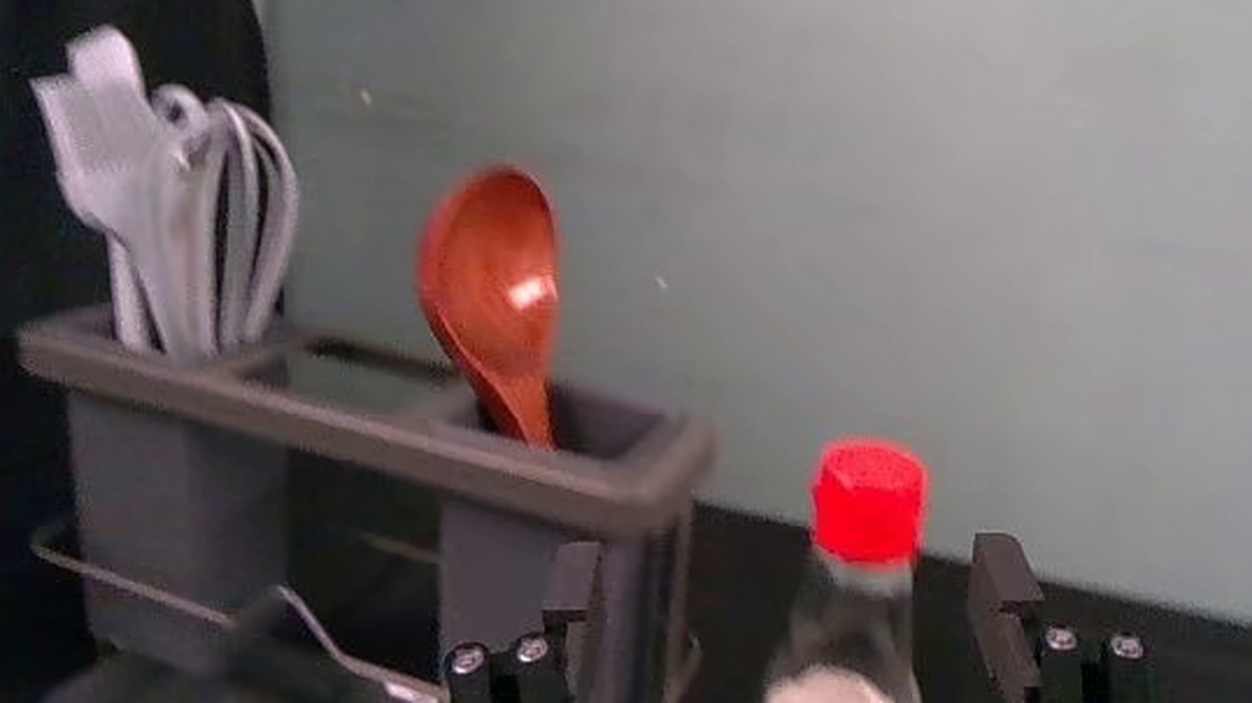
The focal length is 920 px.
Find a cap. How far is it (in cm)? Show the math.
Position in the image: (873, 483)
Opposite edges: (861, 561), (875, 441)
Apparent span = √((875 - 861)² + (561 - 441)²) = 121 px
Real span ≈ 3.2 cm
Distance from the camera = focal length × real span / apparent span = 920 × 3.2 / 121 = 24.3 cm
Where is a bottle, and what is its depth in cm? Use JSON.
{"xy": [843, 694], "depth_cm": 25.4}
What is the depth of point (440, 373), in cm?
31.4
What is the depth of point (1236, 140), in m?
0.711
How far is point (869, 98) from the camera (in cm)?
78.0
